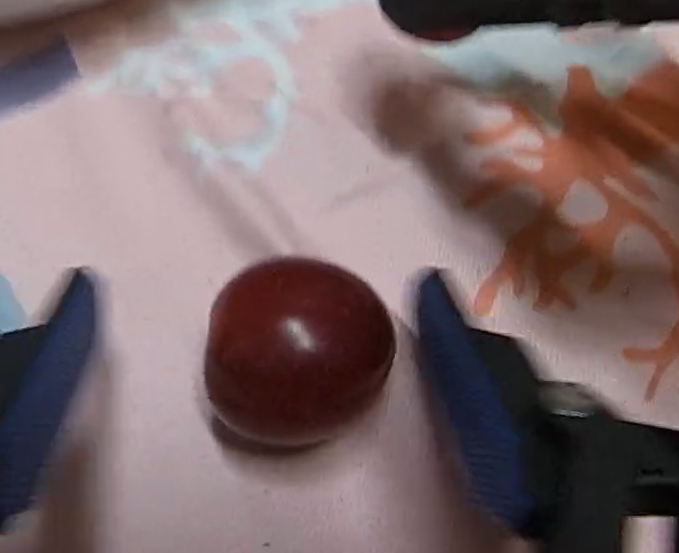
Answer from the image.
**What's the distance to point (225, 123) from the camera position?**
6.9 in

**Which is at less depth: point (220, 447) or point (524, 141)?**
Point (220, 447)

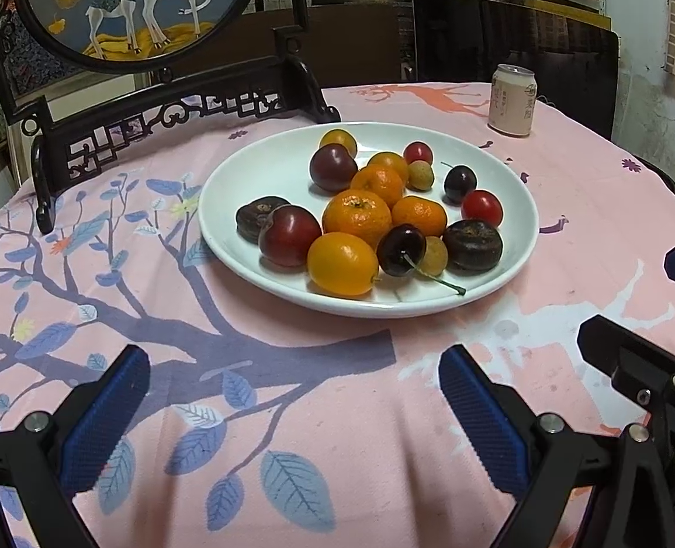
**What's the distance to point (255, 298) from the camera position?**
8.8 in

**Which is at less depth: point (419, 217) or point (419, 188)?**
Point (419, 217)

